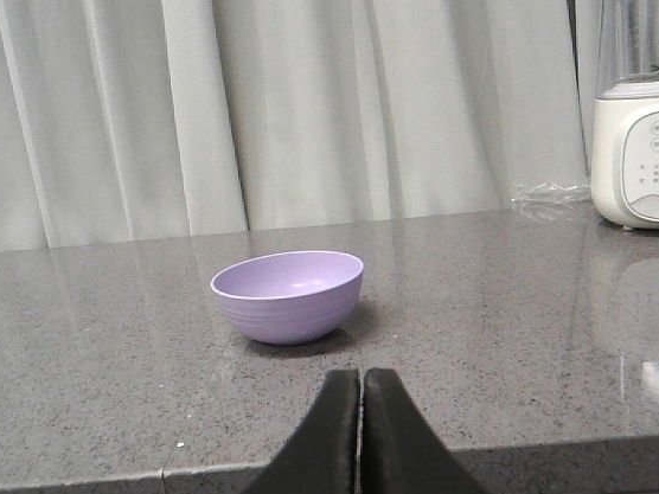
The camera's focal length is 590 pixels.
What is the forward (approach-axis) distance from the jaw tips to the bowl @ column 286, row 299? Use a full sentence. The remaining forward travel before the fingers are even with the bowl @ column 286, row 299 is 31.0 centimeters.
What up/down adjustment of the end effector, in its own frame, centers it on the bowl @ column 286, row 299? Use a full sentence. In gripper coordinates, the vertical correction needed to align with the bowl @ column 286, row 299 is 11.3 centimeters down.
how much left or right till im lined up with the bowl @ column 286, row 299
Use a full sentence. The off-center distance of the bowl @ column 286, row 299 from the gripper centerline is 5.5 centimeters left.
